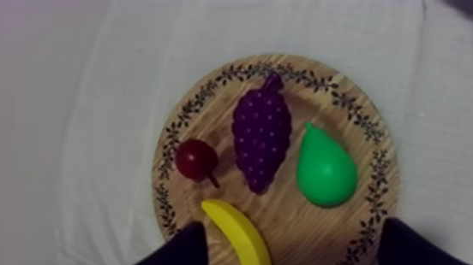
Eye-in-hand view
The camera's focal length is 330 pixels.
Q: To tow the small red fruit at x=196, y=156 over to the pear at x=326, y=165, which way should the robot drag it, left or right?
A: right
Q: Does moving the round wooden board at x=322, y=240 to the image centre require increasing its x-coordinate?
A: no
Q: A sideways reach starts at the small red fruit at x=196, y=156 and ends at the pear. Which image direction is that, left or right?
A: right
